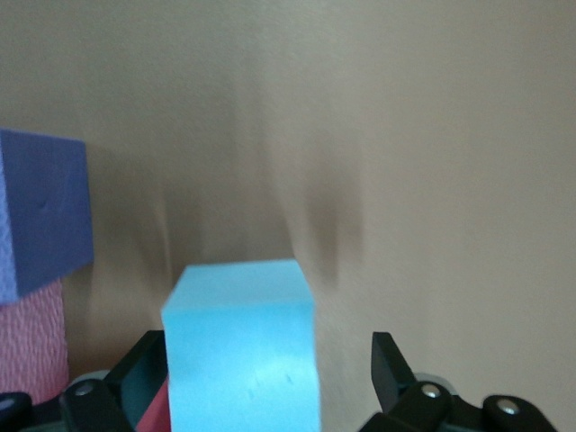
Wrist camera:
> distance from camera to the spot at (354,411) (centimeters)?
Roughly 20.7 centimeters.
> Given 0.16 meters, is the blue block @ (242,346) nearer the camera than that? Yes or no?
Yes.
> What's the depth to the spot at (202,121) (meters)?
Roughly 0.175 meters.
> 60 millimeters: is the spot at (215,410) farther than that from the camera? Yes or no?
Yes.
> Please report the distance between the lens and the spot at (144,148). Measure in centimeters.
Roughly 17.3 centimeters.
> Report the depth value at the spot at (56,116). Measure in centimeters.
Roughly 16.7 centimeters.
